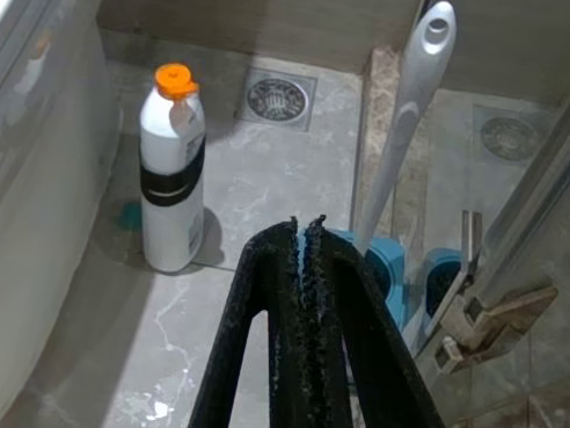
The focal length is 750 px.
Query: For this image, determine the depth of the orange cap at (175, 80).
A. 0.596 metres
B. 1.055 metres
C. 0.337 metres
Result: A
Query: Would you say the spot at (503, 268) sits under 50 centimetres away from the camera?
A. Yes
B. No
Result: A
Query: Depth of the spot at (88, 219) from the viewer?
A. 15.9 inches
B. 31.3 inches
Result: B
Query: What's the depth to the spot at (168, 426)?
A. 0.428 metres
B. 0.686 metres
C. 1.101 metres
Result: B
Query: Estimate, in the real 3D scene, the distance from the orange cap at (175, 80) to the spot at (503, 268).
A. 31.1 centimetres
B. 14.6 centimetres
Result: A
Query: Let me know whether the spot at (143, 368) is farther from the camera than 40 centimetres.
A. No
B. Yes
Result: B
